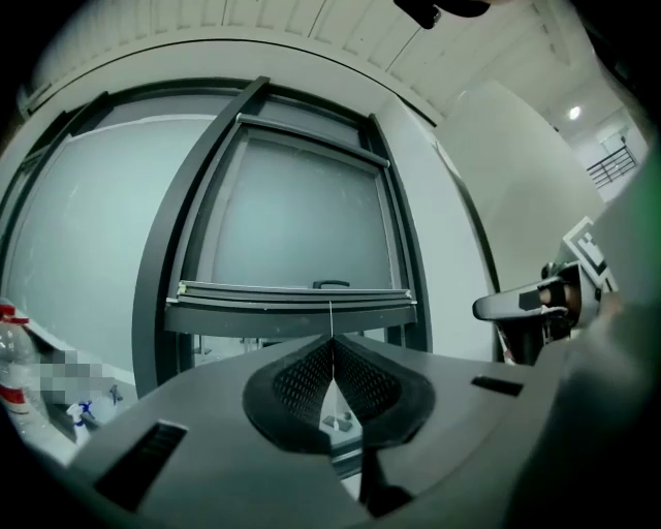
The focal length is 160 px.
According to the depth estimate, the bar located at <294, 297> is 16.6 inches from the camera.
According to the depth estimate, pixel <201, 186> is 14.9 inches from the camera.
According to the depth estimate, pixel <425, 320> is 22.4 inches from the camera.
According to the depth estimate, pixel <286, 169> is 24.6 inches from the camera.
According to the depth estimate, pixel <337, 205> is 27.0 inches from the camera.
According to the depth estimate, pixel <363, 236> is 27.3 inches from the camera.
